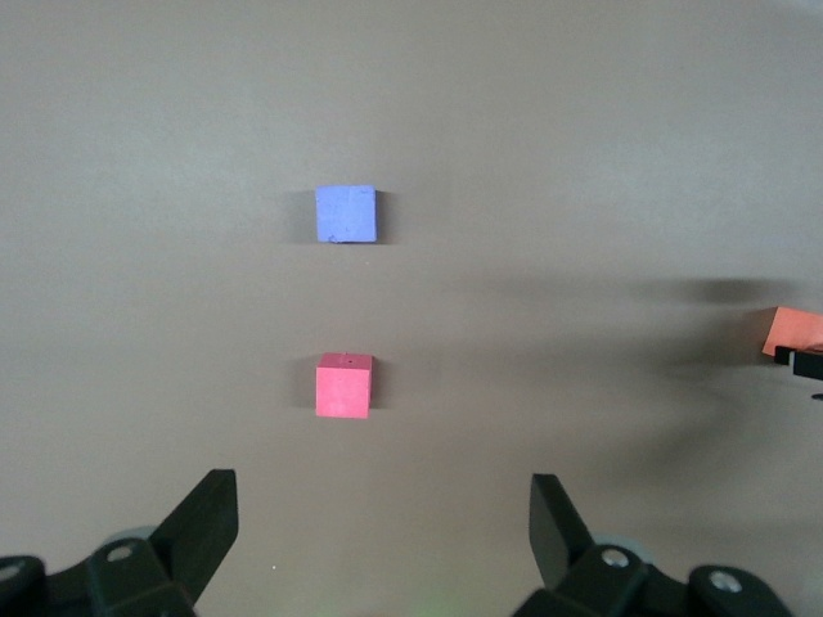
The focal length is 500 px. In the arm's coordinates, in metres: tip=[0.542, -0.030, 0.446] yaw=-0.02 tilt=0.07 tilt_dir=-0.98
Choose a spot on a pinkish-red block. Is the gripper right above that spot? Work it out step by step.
Pinkish-red block: at (343, 373)
Going straight down, the gripper lands at: (392, 312)
Error right in the picture ~ -0.056 m
Error up in the picture ~ -0.059 m
Picture right, in the arm's axes = (cos(yaw), sin(yaw)) = (cos(-0.02), sin(-0.02)) = (1.000, -0.020)
Picture up, in the arm's axes = (-sin(yaw), cos(yaw)) = (0.020, 1.000)
Move = error right * picture right + error up * picture up = -0.056 * (1.000, -0.020) + (-0.059) * (0.020, 1.000) = (-0.057, -0.058) m
Goal = tip + move = (0.542, -0.030) + (-0.057, -0.058) = (0.485, -0.088) m
Distance to move = sqrt((-0.057)**2 + (-0.058)**2) = 0.081 m
Lined up (within 0.02 m)? 0.081 >= 0.02, so no
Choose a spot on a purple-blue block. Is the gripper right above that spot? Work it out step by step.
Purple-blue block: at (347, 208)
Going straight down, the gripper lands at: (392, 312)
Error right in the picture ~ -0.043 m
Error up in the picture ~ 0.121 m
Picture right, in the arm's axes = (cos(yaw), sin(yaw)) = (cos(-0.02), sin(-0.02)) = (1.000, -0.020)
Picture up, in the arm's axes = (-sin(yaw), cos(yaw)) = (0.020, 1.000)
Move = error right * picture right + error up * picture up = -0.043 * (1.000, -0.020) + 0.121 * (0.020, 1.000) = (-0.041, 0.122) m
Goal = tip + move = (0.542, -0.030) + (-0.041, 0.122) = (0.501, 0.092) m
Distance to move = sqrt((-0.041)**2 + 0.122**2) = 0.129 m
Lined up (within 0.02 m)? 0.129 >= 0.02, so no
